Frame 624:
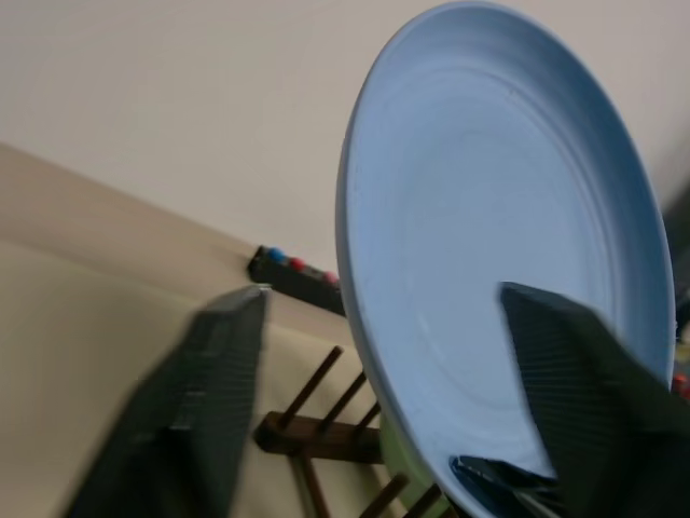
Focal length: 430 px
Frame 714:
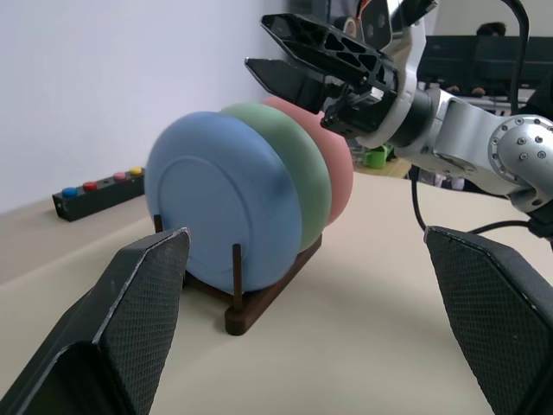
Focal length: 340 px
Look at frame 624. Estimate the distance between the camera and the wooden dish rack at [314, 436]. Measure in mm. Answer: 329 millimetres
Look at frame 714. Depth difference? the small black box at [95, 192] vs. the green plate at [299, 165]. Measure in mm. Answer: 245 millimetres
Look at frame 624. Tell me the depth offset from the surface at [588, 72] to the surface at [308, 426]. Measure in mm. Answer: 126 millimetres
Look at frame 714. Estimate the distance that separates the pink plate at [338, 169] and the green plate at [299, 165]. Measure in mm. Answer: 86 millimetres
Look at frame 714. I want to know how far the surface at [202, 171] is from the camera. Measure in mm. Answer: 298 millimetres
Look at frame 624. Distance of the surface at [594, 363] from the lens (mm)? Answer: 69 millimetres
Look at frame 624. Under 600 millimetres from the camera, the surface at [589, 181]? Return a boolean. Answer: true
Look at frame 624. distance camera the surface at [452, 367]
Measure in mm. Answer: 161 millimetres
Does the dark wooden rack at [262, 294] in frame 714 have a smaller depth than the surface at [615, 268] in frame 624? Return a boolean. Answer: false
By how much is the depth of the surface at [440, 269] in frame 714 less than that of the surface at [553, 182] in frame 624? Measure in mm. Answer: 127 millimetres
